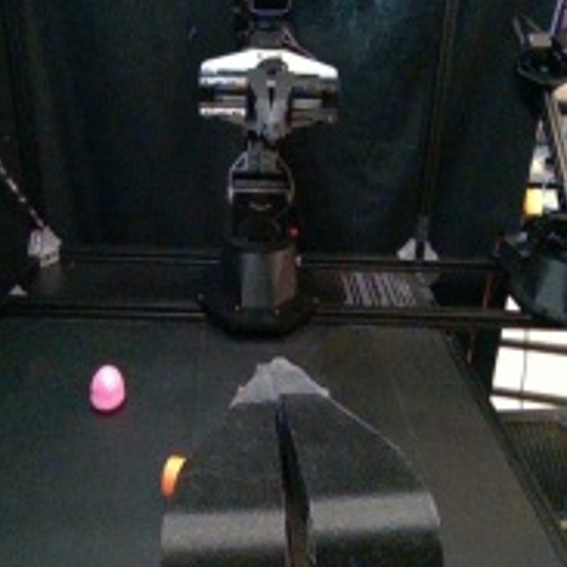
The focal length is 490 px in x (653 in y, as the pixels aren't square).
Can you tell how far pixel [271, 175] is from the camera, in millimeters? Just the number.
731
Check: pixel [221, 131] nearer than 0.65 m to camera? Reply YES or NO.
NO
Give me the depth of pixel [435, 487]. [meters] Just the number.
0.555
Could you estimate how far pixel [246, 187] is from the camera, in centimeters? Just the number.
72.9
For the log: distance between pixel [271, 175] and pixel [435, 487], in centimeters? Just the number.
39.2
